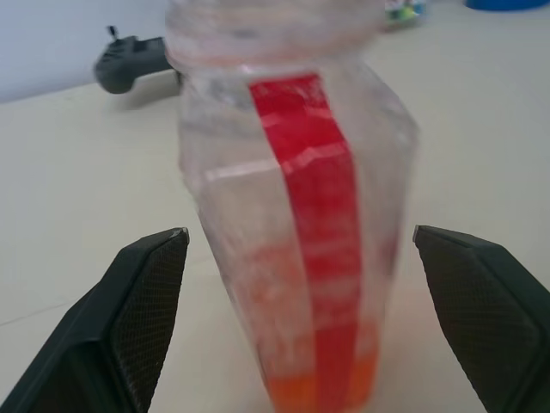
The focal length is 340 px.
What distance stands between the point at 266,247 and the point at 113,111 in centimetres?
39.3

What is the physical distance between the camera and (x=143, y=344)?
2.64 inches

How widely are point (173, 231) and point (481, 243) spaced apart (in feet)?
0.26

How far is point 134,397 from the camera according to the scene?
0.205ft

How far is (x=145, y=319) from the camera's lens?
0.225ft

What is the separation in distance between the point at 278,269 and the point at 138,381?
0.04 metres

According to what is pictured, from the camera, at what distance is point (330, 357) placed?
91mm

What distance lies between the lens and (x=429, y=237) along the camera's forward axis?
3.72 inches

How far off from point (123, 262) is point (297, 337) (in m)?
0.04

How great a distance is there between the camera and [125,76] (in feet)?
1.22

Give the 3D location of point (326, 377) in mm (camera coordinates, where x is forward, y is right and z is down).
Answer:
(95, 14, 48)

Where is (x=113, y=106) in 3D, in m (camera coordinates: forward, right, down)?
(0.415, -0.201, -0.124)

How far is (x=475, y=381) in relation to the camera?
71 mm

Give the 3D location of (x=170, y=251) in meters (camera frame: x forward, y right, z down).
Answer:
(0.087, -0.027, 0.011)

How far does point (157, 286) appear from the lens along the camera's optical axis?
0.250 ft

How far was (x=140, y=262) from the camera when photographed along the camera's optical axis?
0.235ft
